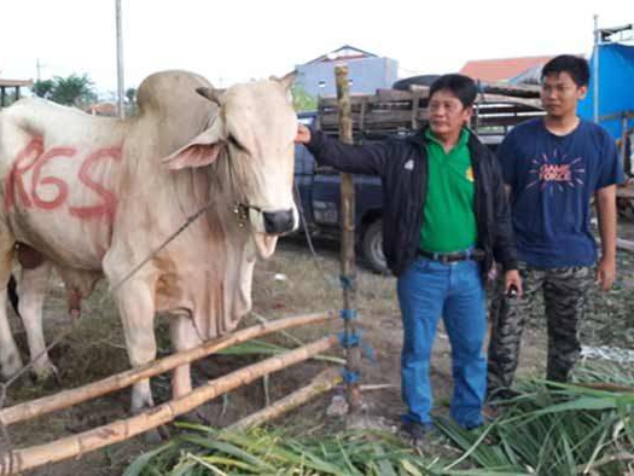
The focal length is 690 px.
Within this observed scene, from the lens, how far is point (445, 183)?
2833 mm

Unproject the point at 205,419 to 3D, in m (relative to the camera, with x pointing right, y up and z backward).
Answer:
(-0.51, -0.84, -3.15)

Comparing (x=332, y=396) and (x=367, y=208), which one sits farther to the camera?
(x=367, y=208)

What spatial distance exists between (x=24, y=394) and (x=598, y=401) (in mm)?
2932

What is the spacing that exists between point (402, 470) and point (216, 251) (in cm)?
123

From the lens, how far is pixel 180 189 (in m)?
3.01

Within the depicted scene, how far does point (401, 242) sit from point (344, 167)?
39 cm

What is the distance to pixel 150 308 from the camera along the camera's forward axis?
305 cm

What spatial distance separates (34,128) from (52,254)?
27.0 inches

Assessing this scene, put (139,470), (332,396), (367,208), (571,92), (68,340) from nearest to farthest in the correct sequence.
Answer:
(139,470), (571,92), (332,396), (68,340), (367,208)

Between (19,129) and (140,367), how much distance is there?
170cm

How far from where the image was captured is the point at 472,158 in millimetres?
2844

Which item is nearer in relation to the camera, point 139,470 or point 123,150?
point 139,470

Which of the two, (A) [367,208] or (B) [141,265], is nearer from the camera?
(B) [141,265]

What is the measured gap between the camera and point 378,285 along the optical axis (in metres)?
6.30

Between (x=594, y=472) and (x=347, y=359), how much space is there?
120 cm

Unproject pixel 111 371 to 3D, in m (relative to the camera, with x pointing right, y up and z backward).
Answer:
(-1.21, -0.79, -4.00)

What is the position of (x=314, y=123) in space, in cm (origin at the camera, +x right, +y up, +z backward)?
(-3, 122, -734)

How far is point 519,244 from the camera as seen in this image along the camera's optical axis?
123 inches

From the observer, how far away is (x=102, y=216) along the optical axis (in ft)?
10.5

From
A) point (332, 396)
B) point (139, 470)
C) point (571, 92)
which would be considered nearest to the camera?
point (139, 470)

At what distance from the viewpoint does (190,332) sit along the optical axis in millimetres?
3330

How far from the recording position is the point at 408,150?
2.87 meters
